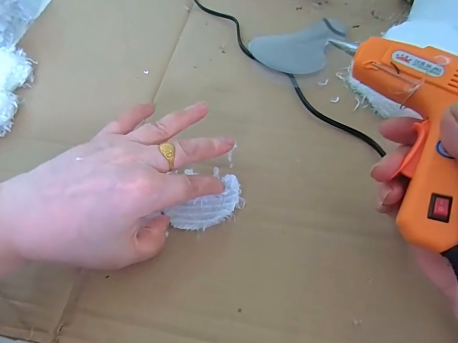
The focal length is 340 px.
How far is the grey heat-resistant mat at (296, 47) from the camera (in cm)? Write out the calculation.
Edges: (250, 52), (345, 28)
Physical span ≈ 10.9 cm
Apparent span = √((345 - 250)² + (52 - 28)²) = 98 px
Distance = focal length × physical span / apparent span = 340 × 10.9 / 98 = 37.8 cm
